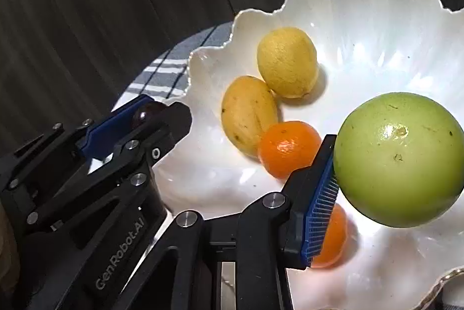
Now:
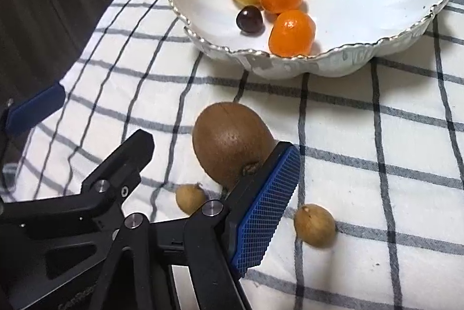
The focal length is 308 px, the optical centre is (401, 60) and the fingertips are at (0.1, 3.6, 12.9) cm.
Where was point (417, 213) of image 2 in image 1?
out of view
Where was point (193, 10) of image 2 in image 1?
[177, 173]
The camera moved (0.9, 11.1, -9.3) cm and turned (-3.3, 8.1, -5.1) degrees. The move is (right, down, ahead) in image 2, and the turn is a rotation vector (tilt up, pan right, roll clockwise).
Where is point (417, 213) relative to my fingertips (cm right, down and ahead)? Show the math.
In image 1: out of view, so can't triangulate
Depth: about 19.2 cm
Right of the camera: about 1.1 cm
Down from the camera: about 10.4 cm
From the fingertips = (right, down, depth) - fingertips = (1.1, 10.4, 19.2) - (0.1, 3.6, 12.9) = (1.0, 6.8, 6.3) cm
Between the fingers? no
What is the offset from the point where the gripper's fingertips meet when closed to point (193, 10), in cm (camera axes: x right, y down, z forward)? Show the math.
In image 1: (177, 173)
Lens distortion: too large to triangulate
Depth: about 24.3 cm
Right of the camera: about -19.9 cm
Down from the camera: about -4.8 cm
From the fingertips = (right, down, depth) - fingertips = (-19.9, -4.8, 24.3) - (0.1, 3.6, 12.9) = (-20.0, -8.4, 11.4) cm
Between the fingers? no
